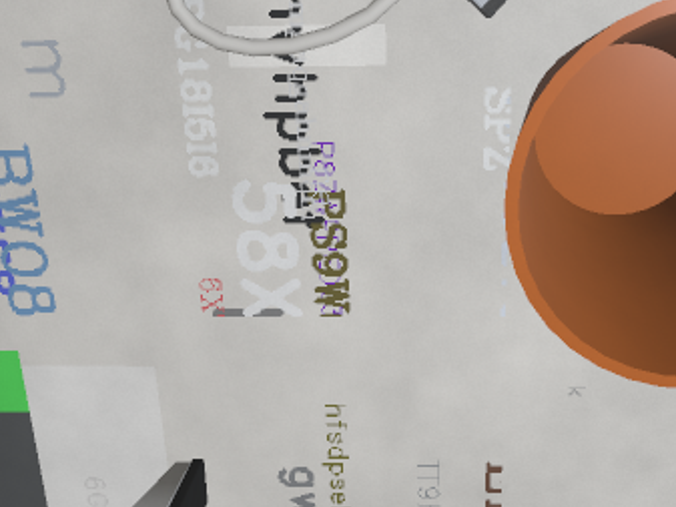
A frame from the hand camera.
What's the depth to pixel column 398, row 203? 10.7 inches
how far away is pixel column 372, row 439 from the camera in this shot 11.9 inches
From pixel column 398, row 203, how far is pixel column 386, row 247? 0.6 inches
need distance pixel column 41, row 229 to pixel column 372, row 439 5.6 inches
